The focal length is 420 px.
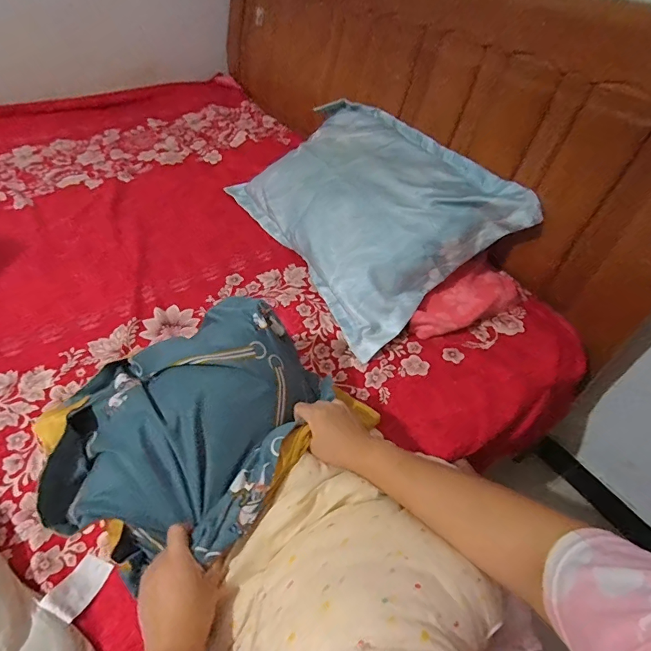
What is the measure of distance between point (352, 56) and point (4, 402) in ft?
3.982

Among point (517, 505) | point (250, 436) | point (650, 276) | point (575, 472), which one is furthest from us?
point (575, 472)

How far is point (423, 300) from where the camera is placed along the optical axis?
2.975 ft

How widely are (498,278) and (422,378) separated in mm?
308

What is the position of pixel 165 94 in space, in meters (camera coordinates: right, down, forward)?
(-0.639, -0.926, 1.664)

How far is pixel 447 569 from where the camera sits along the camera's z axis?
1.351 feet

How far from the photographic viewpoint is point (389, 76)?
113.3 centimetres

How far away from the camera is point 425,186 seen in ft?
2.952

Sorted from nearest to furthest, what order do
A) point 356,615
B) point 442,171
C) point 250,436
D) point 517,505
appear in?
1. point 356,615
2. point 517,505
3. point 250,436
4. point 442,171

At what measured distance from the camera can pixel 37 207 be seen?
3.621 ft

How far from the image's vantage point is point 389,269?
860 millimetres

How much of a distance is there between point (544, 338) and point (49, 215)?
1.224m

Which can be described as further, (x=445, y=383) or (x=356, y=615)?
(x=445, y=383)

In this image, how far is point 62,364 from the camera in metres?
0.810

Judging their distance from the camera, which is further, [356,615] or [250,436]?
[250,436]

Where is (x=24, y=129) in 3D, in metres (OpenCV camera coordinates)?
(-1.040, -0.677, 1.437)

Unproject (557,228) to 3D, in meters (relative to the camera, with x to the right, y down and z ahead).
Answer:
(0.497, -0.208, 0.890)

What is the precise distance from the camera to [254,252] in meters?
1.047

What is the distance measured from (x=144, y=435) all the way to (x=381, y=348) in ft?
1.579

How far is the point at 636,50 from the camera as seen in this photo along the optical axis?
0.664 metres

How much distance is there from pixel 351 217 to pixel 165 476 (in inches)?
23.99

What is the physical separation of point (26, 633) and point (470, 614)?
1.658 ft

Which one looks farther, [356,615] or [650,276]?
[650,276]
